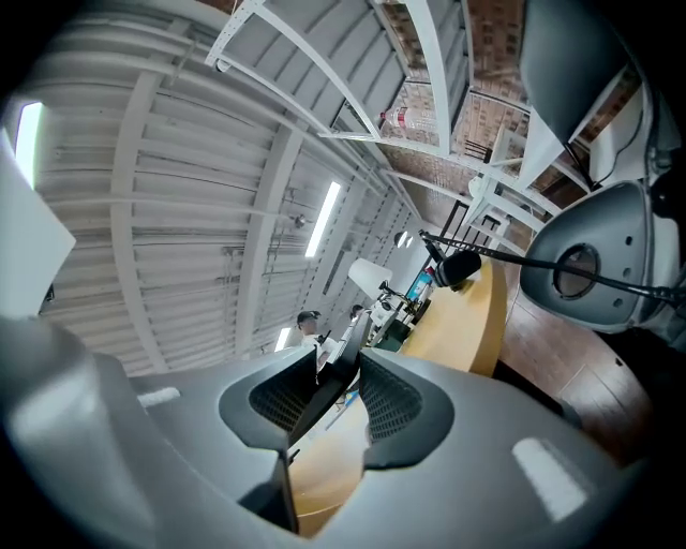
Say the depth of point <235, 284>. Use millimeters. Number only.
2105
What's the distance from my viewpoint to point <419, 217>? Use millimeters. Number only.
3959
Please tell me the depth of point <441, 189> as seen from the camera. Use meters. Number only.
2.216
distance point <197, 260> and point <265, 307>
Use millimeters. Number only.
1534
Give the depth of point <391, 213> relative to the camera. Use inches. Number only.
153.4
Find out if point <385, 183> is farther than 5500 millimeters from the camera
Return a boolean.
False
